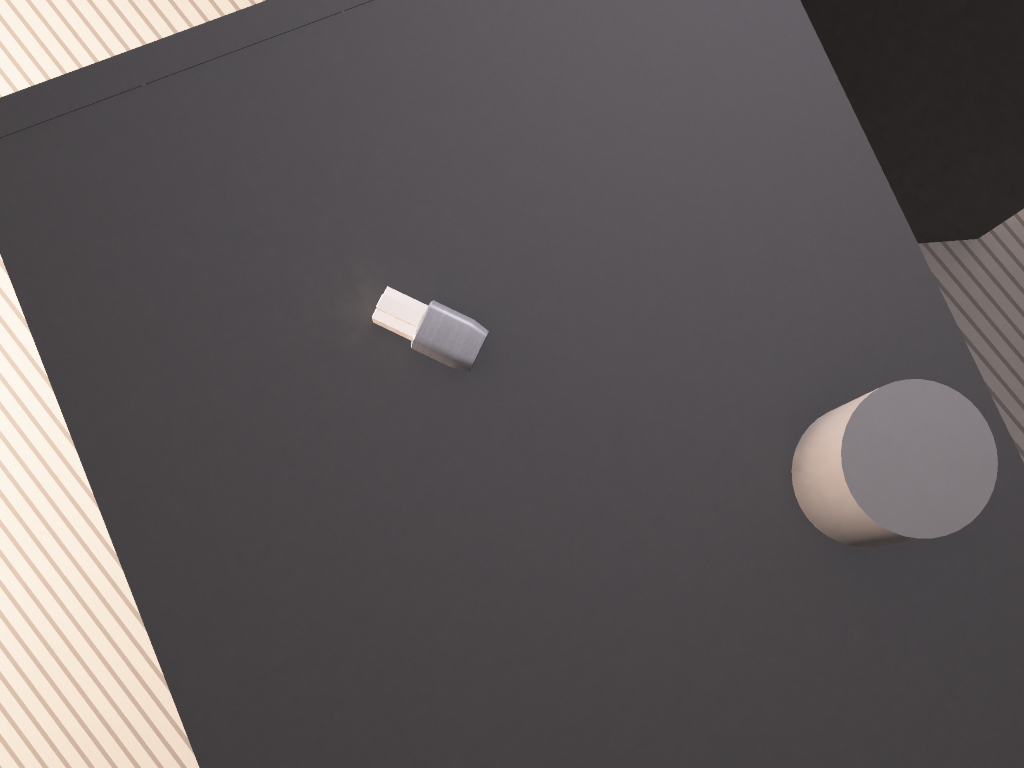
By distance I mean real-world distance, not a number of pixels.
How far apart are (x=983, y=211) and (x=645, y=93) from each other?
641 millimetres

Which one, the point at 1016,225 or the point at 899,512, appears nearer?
the point at 899,512

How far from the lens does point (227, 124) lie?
0.450 metres

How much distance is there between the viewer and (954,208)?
3.296 feet

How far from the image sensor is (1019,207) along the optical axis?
3.347 ft

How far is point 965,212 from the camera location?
1019 millimetres

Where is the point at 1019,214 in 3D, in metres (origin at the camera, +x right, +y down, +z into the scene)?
(0.423, -0.141, 1.118)

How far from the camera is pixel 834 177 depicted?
463 mm

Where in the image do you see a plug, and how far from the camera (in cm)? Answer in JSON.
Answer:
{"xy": [432, 329], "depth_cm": 43.1}

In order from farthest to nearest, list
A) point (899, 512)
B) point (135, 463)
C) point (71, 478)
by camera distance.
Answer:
point (71, 478)
point (135, 463)
point (899, 512)

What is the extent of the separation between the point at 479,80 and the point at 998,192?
62.9cm

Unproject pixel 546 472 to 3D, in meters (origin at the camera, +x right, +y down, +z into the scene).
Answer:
(0.011, 0.029, 0.439)

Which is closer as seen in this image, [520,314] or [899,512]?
[899,512]

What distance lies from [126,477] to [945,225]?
2.602ft

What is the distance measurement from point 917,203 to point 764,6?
55.0 cm

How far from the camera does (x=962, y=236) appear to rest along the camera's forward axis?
43.11 inches

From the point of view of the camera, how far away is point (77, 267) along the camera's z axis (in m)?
0.439

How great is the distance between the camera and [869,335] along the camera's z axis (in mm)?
454
